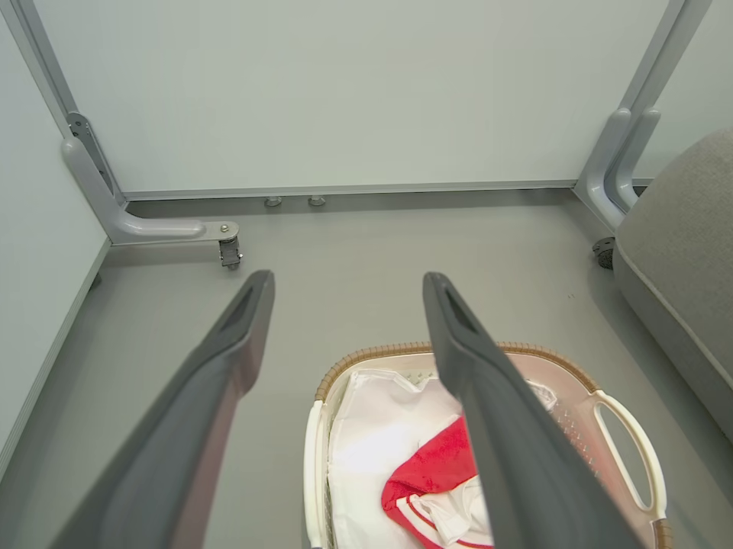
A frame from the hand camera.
Q: How far off is the spot at (685,421) from whoever took this picture? Use cm.
A: About 54.4 cm
Q: Checking: how far is the spot at (428,527) from my camera right now? Use cm.
A: About 35.5 cm
Q: Need depth of the spot at (712,395) from the camera. Use cm.
A: About 49.3 cm
Q: Figure out whether the spot at (434,463) or the spot at (524,40) is nearer the camera.
A: The spot at (434,463)
Q: From where this photo was taken, how far away is the spot at (494,75)? Use cm.
A: About 62.3 cm
Q: Give the depth of the spot at (646,77) relative to the camera. Use cm.
A: About 67.2 cm
